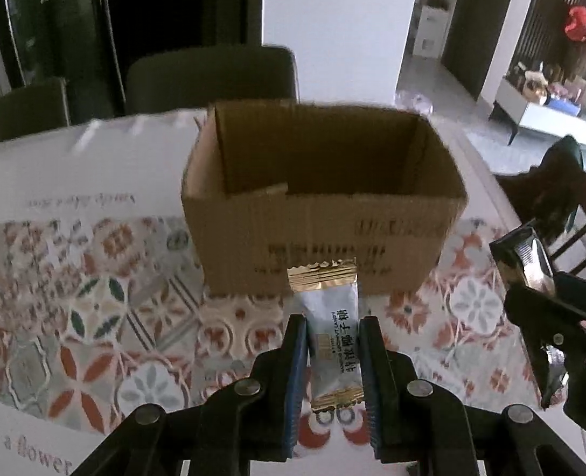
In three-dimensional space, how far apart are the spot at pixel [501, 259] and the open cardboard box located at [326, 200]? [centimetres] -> Approximately 13.1 centimetres.
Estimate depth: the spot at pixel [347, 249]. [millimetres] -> That's 281 millimetres.
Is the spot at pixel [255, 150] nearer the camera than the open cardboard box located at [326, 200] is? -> nope
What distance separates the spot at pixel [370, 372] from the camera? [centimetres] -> Approximately 8.7 centimetres.
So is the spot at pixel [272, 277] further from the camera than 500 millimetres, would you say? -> nope
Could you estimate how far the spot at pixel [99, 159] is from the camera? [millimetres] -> Its depth is about 524 millimetres.
